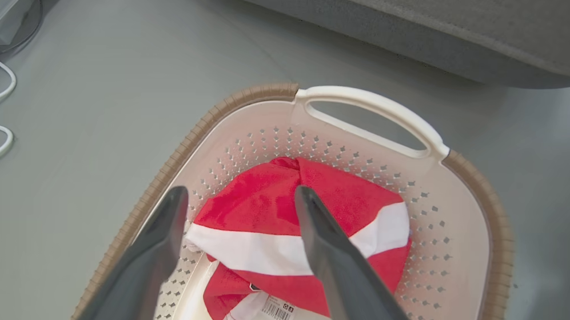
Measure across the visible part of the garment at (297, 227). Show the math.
Real size ≈ 14.9 cm
Endpoints: (278, 157), (322, 314)
Apparent size = √((322 - 278)² + (314 - 157)²) = 163 px
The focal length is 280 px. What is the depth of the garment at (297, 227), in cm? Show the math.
Depth = focal length × real size / apparent size = 280 × 14.9 / 163 = 25.6 cm
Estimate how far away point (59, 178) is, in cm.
40.3
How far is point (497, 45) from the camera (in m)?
0.245
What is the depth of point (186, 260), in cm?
29.0
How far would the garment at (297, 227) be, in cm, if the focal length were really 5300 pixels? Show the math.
Depth = focal length × real size / apparent size = 5300 × 14.9 / 163 = 484.5 cm
